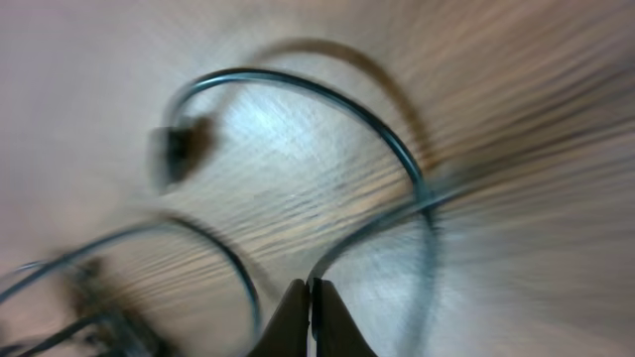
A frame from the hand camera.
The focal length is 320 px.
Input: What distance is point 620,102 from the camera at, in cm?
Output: 6.3 cm
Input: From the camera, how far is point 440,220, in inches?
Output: 3.5 in
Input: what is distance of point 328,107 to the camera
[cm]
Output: 9.0 cm
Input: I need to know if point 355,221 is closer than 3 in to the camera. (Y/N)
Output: N
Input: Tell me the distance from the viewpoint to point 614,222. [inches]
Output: 2.8 in
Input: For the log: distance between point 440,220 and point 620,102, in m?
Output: 0.046 m
